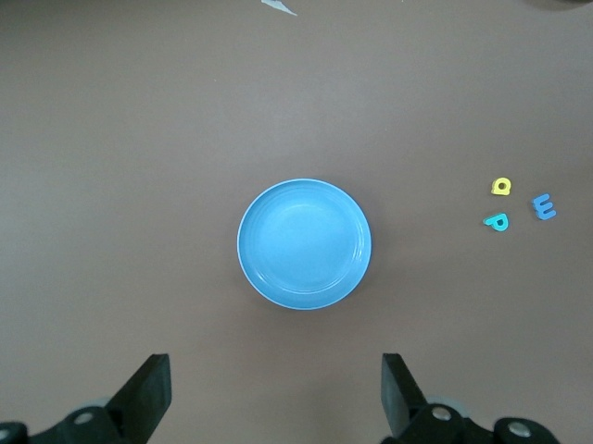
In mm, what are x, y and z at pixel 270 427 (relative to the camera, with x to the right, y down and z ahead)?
(-49, 341, 601)

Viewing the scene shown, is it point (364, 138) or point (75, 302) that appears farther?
point (75, 302)

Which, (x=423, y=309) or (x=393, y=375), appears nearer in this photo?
(x=393, y=375)

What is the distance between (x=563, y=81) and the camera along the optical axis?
1.659 ft

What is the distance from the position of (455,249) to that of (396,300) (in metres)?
0.120

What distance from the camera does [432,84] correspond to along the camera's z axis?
0.512m

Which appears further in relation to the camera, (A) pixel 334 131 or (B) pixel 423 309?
(B) pixel 423 309

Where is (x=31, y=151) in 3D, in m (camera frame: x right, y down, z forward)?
(-0.412, -0.115, 0.546)

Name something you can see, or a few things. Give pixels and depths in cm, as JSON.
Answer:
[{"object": "brown table", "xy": [140, 139], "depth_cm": 53.8}, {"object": "blue plate", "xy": [305, 244], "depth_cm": 54.8}]

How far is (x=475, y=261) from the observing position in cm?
54.9

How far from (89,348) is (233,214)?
33.6cm

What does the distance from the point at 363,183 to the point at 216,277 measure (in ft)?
0.887

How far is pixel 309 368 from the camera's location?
1.915ft

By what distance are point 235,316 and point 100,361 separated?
24.5 cm

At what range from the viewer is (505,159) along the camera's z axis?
52.4cm

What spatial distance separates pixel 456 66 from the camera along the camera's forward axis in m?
0.508

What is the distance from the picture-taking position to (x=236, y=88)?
0.522 m

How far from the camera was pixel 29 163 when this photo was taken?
0.549 metres
